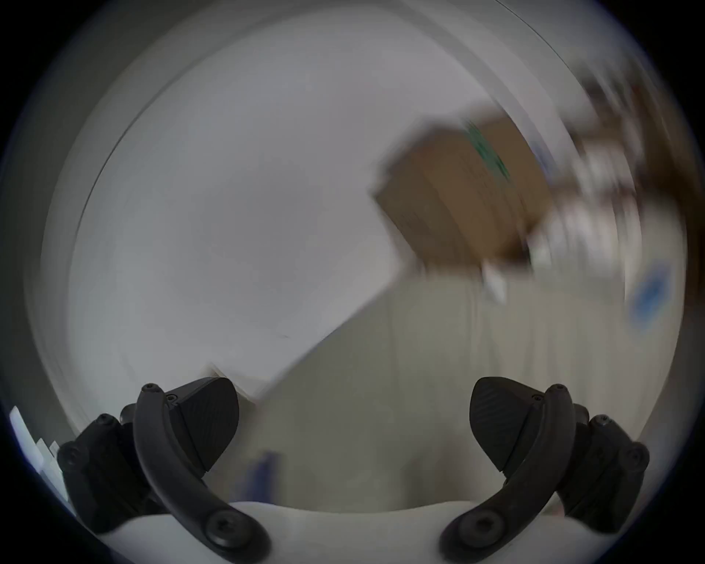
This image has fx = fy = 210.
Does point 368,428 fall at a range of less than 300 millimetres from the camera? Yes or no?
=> No.
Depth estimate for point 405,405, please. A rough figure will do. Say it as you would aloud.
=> Three hundred ninety-nine millimetres.
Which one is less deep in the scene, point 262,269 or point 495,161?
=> Point 495,161.
